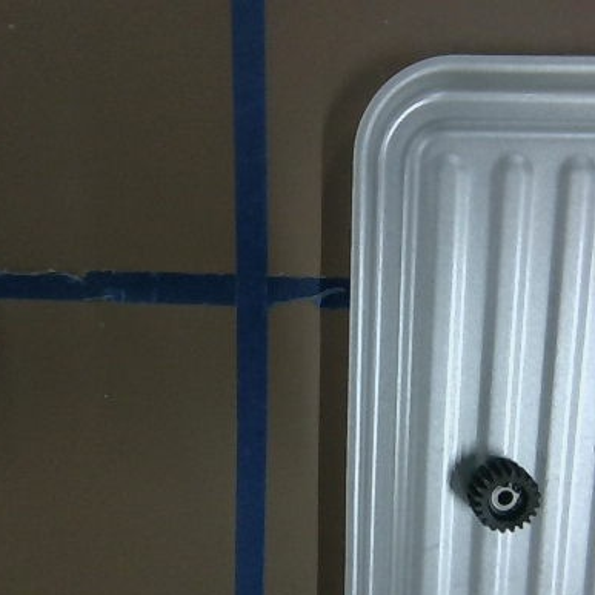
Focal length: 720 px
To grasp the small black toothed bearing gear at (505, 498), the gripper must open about 0.022 meters.
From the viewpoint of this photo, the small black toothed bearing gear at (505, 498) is 0.233 meters away.
